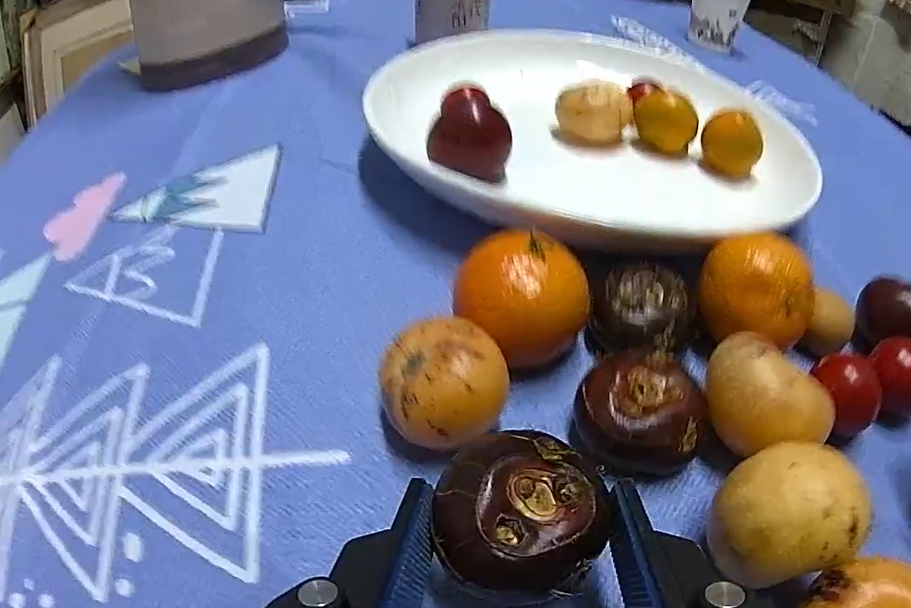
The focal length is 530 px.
Q1. To stop the paper cup at 720,1 from being pushed sideways into the dark brown round fruit at 522,513, which side of the paper cup at 720,1 should a stopper go on, left or right, as the camera sees it?
A1. Left.

Q2. Would denying that the paper cup at 720,1 is to the left of the dark brown round fruit at 522,513 be a mistake?
A2. No.

Q3. If the photo were flipped horizontally, which side would the white plate at 624,197 be on, right or left?
A3. Left.

Q4. Does a rightward nudge carry the white plate at 624,197 toward the centre or away from the centre of the image?
A4. Away from the centre.

Q5. Would a camera move just long enough to touch the dark brown round fruit at 522,513 be too short to touch the paper cup at 720,1?
A5. Yes.

Q6. If the paper cup at 720,1 were perfectly sharp in this shot, would any blur on the dark brown round fruit at 522,513 come from it being in front of the focus or behind the focus?
A6. In front of the focus.

